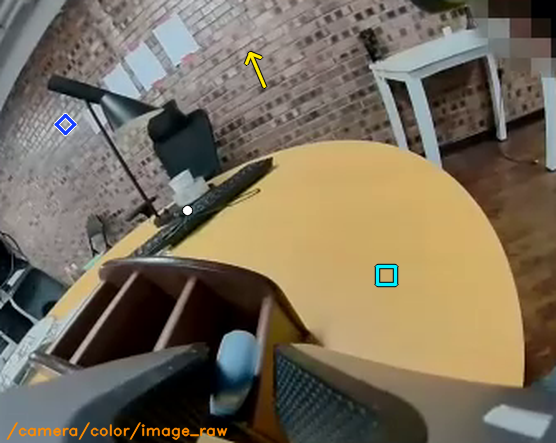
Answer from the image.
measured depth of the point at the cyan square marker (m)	0.22
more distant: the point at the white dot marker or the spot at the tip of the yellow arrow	spot at the tip of the yellow arrow
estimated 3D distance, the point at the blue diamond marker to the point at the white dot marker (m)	2.20
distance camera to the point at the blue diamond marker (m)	1.71
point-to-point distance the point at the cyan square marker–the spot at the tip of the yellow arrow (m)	1.66
